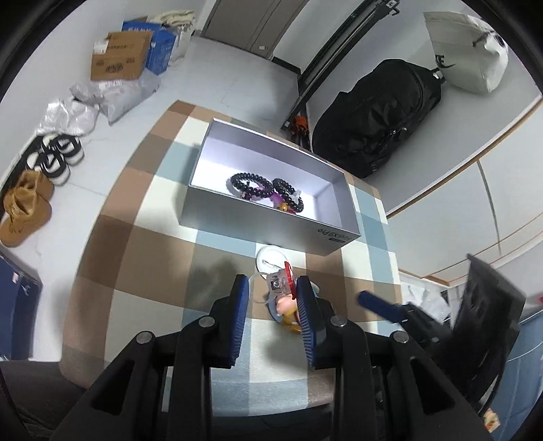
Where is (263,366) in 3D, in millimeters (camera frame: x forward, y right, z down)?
(163, -7, 124)

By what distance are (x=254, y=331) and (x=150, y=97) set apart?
3.747ft

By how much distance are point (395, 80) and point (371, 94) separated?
8.7 centimetres

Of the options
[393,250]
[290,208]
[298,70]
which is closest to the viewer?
[290,208]

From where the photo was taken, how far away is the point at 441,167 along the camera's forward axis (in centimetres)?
35.4

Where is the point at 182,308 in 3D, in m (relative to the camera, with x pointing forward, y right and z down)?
(0.157, -0.074, 0.065)

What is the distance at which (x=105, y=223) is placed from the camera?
148mm

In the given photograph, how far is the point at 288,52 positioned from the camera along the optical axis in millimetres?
1646

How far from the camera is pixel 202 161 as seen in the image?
0.760ft

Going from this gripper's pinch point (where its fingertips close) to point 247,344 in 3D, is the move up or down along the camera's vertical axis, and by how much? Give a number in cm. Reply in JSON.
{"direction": "down", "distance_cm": 6.7}

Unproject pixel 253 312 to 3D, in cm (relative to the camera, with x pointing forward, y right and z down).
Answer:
(18.5, -1.7, 7.6)

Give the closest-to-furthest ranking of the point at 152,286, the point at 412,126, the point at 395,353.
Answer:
the point at 395,353
the point at 152,286
the point at 412,126

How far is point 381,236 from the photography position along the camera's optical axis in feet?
1.137

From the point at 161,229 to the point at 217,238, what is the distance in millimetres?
57

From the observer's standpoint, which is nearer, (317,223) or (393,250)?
(317,223)

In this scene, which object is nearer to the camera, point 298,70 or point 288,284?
point 288,284

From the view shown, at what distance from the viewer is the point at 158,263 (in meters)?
0.163

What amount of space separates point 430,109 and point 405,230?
15.03 inches

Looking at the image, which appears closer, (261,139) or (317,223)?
(317,223)

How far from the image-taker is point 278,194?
0.247 meters

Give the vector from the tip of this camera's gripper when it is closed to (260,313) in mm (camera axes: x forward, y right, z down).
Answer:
(57, -10, 43)

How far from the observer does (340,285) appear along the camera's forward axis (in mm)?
250

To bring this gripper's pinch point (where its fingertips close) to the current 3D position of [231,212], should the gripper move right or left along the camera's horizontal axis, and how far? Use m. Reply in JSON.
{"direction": "left", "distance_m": 0.032}

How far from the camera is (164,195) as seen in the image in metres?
0.191

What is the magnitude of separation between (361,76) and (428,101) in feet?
1.948

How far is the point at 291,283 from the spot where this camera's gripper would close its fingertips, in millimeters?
16

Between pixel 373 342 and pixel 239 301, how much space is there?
0.059 m
